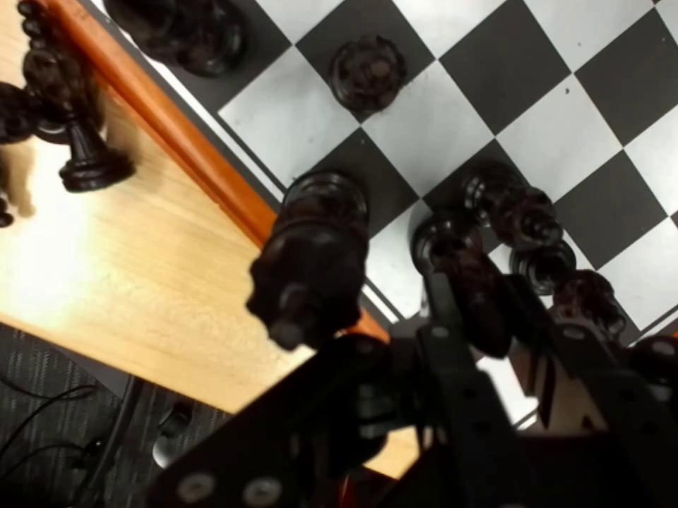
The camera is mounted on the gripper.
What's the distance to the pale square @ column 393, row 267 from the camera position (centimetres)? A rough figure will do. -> Its depth is about 23 centimetres.
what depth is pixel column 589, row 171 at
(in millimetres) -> Looks like 214 millimetres.
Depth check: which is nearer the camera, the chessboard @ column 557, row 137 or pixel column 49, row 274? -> Pretty sure it's the chessboard @ column 557, row 137.
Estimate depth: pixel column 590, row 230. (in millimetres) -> Maybe 222 millimetres.
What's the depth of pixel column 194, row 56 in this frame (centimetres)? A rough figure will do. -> Its depth is about 16 centimetres.
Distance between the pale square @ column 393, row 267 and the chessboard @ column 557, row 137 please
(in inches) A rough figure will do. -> Estimated: 3 inches.
